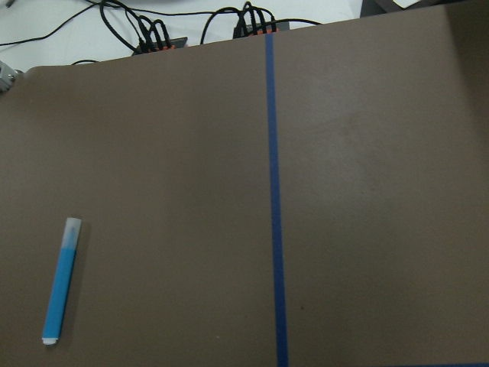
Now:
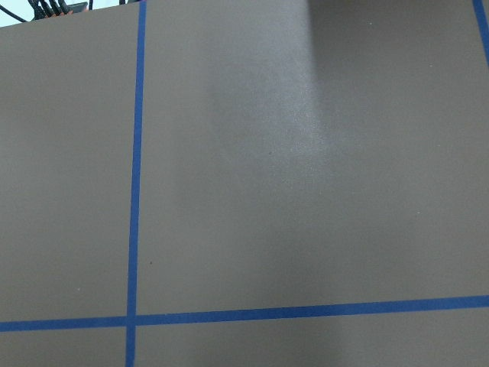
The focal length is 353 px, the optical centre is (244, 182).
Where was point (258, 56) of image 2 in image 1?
[399, 90]
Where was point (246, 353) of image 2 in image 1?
out of view
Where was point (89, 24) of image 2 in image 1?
[212, 59]
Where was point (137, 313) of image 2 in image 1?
[290, 366]
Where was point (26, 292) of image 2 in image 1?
[157, 339]
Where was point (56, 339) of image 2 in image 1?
out of view
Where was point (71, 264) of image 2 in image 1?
[208, 308]
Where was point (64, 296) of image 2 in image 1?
[202, 345]
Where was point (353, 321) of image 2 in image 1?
out of view
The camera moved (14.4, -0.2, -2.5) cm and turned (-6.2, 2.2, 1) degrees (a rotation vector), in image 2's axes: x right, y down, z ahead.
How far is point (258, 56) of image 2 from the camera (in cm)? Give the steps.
Match in image 1: (399, 90)
Lens distortion: small
Without the rotation = (399, 90) rotated by (6.2, -2.2, -1) degrees = (386, 47)
Shift in x = 386 - 258 = 128 px
Pixels from centre = 386 - 244 = 142 px
Depth = (focal length · move right - pixels from centre · move ahead) / shift = (353 · 14.4 - 142 · (-2.5)) / 128 = (5083.2 - (-355)) / 128 = 5438.2 / 128 = 42.5 cm
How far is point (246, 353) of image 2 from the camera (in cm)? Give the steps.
Match in image 1: out of view, so can't triangulate
Depth ≈ 34.0 cm
